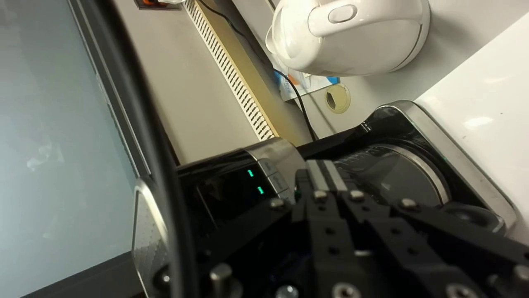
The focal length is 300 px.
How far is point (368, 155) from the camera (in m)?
0.366
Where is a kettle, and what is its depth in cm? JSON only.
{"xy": [335, 37], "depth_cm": 39.5}
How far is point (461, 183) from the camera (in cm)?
33.5
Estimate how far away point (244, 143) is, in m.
0.695
